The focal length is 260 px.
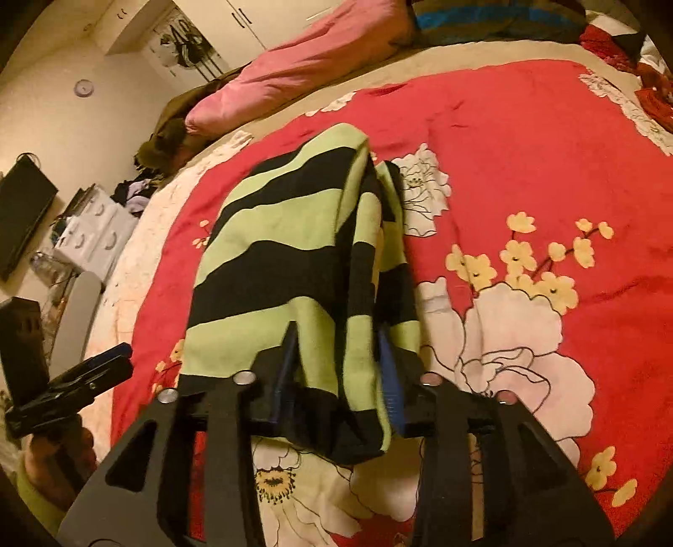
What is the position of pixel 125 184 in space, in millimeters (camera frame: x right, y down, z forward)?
(-1580, -628, 1398)

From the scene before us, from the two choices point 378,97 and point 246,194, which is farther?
point 378,97

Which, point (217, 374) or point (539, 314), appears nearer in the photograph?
point (539, 314)

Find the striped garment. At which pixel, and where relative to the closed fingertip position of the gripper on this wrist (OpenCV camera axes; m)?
(286, 253), offset (-0.029, -0.045, 0.015)

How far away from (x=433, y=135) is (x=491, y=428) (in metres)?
0.275

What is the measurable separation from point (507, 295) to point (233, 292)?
0.173 m

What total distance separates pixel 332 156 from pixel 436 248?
0.331ft

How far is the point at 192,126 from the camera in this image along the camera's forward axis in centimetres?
80.2

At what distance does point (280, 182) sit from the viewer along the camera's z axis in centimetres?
19.1

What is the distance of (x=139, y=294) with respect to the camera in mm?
434

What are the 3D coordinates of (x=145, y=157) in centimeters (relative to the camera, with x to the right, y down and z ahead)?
(-80.1, -46.5, 80.0)

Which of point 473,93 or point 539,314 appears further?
point 473,93

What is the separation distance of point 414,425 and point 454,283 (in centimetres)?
10.8

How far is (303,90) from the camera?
596 mm

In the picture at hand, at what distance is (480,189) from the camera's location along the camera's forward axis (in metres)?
0.186

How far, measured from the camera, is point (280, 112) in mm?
615

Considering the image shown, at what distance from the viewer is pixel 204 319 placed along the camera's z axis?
0.166 meters

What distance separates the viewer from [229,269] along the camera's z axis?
0.555ft
